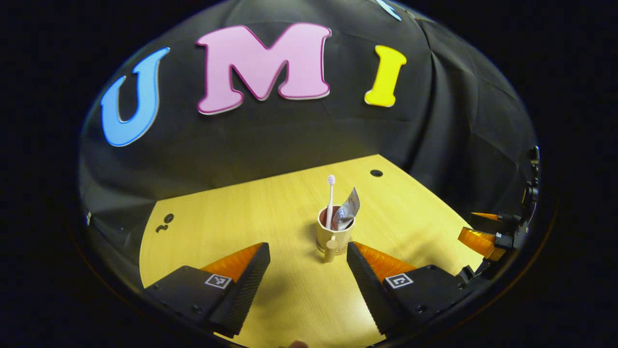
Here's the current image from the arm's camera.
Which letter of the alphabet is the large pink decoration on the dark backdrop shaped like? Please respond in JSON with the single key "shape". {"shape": "letter M"}
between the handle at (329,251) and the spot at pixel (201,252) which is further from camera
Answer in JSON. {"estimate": "spot at pixel (201,252)"}
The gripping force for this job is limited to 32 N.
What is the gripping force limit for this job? The gripping force limit is 32 N.
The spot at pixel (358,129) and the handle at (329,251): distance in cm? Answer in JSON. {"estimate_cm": 46.2}
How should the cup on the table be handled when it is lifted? It should be gripped gently around its sides and kept upright so that the items inside do not fall out.
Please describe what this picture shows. A wide-angle view shows a gripper with black and orange parts facing a cup that holds a toothbrush and another item on a light wooden table, with colourful letters on a dark backdrop behind it.
